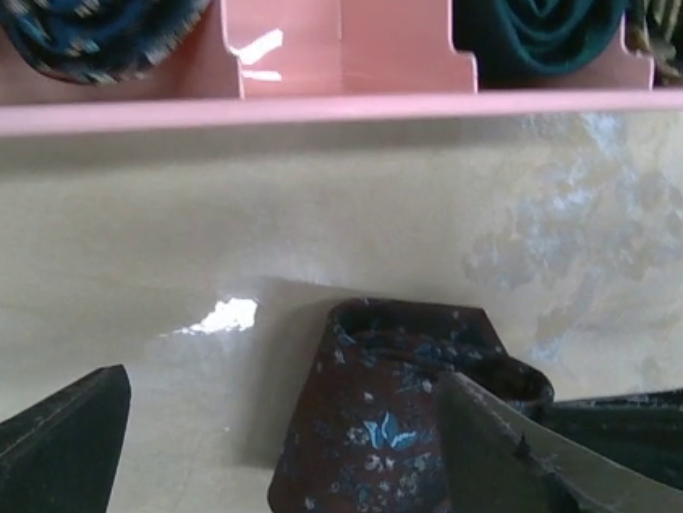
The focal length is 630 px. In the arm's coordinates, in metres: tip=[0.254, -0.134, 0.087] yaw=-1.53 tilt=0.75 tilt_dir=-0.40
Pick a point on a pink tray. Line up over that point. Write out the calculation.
Pink tray: at (327, 25)
Spot straight below the gripper: (205, 309)
Gap right in the picture: about 0.042 m
Gap up in the picture: about 0.097 m
Picture right, in the arm's axes = (cos(yaw), sin(yaw)) = (cos(-1.53), sin(-1.53)) = (0.041, -0.999)
Picture up, in the arm's axes = (-sin(yaw), cos(yaw)) = (0.999, 0.041)
Move = gap right * picture right + gap up * picture up = 0.042 * (0.041, -0.999) + 0.097 * (0.999, 0.041) = (0.099, -0.038) m
Target = tip + move = (0.254, -0.134) + (0.099, -0.038) = (0.353, -0.172) m
Distance to move = sqrt(0.099^2 + (-0.038)^2) = 0.106 m
Already lined up (within 0.02 m)? 0.106 >= 0.02, so no
